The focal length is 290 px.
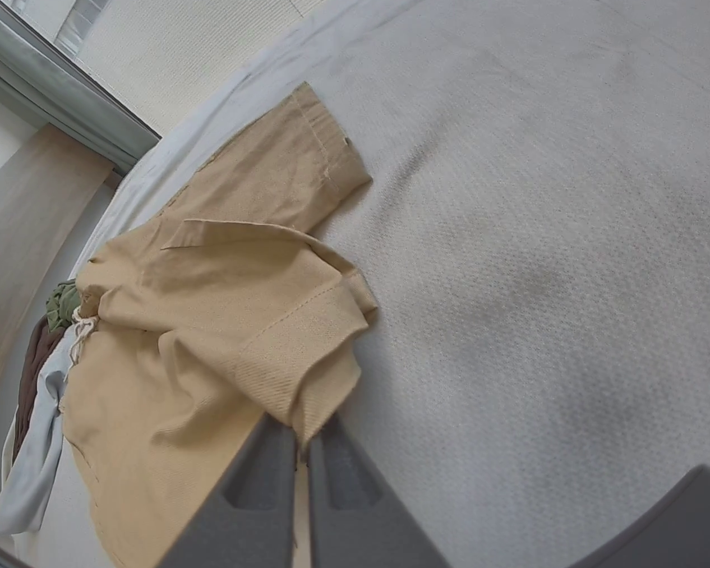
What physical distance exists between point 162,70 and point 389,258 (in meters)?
1.295

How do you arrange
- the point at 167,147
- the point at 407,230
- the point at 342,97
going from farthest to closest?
the point at 167,147 → the point at 342,97 → the point at 407,230

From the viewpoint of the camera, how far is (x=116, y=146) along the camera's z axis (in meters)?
0.903

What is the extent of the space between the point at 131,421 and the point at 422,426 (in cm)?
20.8

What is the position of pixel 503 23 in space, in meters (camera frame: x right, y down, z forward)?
(0.130, -0.196, 0.167)

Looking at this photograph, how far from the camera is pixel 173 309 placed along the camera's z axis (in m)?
0.167

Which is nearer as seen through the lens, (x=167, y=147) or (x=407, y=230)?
(x=407, y=230)

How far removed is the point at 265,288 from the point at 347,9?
58.0cm

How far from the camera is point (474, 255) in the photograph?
116 millimetres

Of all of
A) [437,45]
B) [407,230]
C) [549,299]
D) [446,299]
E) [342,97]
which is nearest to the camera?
[549,299]

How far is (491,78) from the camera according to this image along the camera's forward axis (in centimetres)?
15.0

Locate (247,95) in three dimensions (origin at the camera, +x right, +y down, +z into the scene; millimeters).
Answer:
(-187, -343, 437)

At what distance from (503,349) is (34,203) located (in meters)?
1.365

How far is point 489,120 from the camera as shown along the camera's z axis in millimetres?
138

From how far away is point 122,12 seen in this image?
22.43 inches

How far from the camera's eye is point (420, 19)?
23.6 centimetres

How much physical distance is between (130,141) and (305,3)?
0.923 m

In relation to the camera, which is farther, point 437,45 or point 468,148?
point 437,45

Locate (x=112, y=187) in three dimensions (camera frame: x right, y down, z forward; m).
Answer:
(-1.130, -0.432, 1.017)

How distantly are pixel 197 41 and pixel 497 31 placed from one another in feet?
3.753

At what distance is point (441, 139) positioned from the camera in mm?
151

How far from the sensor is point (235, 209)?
9.30 inches

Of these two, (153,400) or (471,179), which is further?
(153,400)
